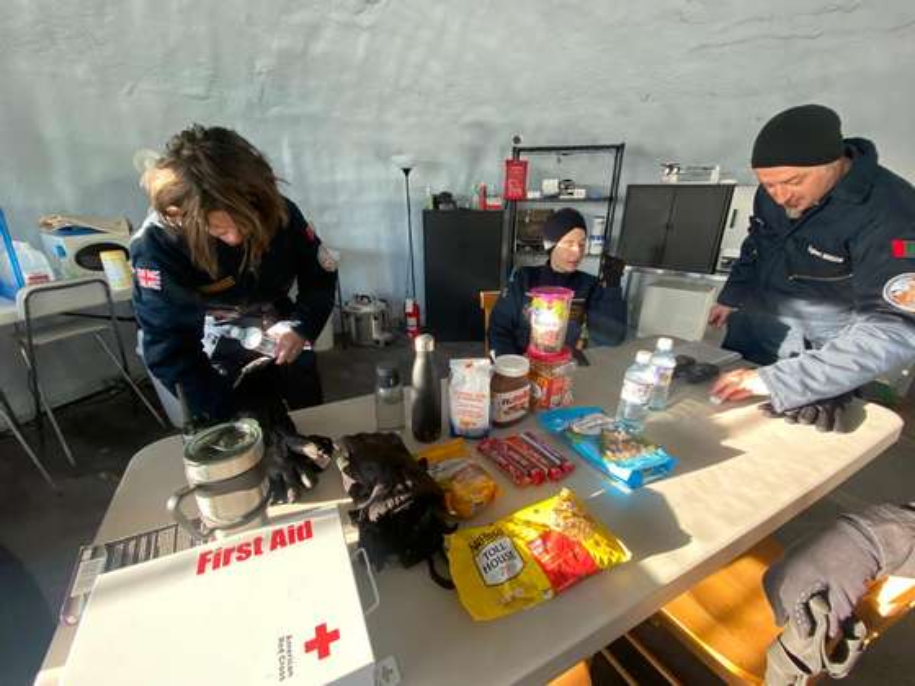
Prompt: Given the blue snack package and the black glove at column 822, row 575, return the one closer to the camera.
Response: The black glove

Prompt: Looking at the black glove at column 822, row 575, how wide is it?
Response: 14.7 cm

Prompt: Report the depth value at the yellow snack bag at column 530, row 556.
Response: 78.2 cm

